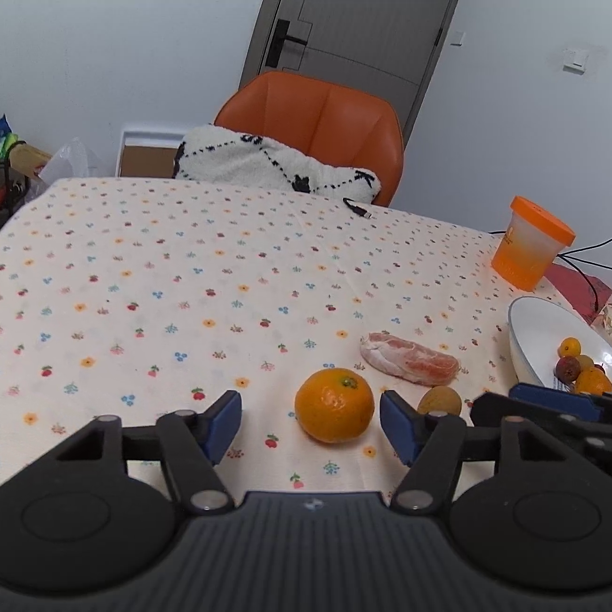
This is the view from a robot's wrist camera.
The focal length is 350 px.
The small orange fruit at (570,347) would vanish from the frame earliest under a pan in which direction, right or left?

left

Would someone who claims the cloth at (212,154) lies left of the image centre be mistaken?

no

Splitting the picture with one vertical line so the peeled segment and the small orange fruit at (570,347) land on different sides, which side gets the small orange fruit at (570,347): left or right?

right

